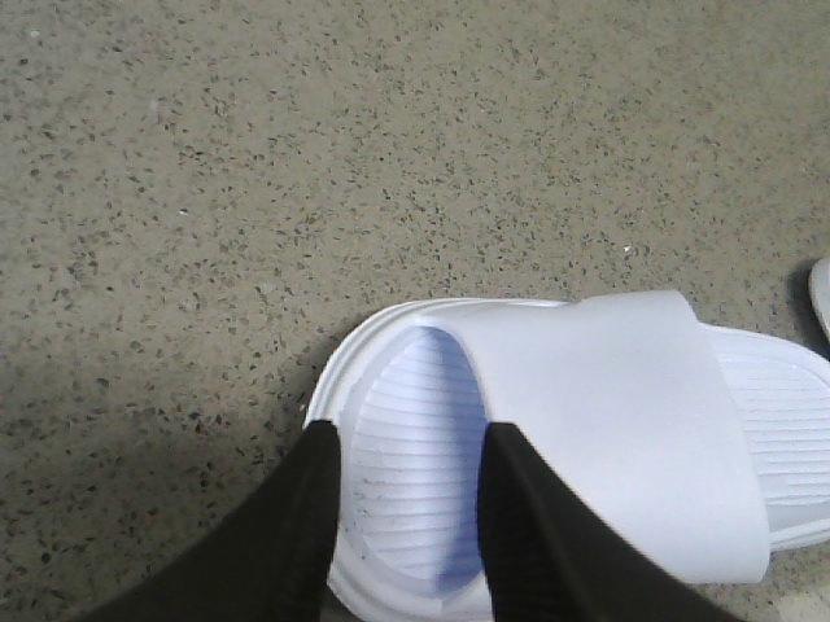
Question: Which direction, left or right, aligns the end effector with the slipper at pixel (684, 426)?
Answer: right

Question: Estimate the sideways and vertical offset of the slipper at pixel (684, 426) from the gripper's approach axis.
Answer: 0.077 m right and 0.030 m down

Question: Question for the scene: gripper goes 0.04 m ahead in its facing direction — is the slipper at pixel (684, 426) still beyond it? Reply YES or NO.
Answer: YES

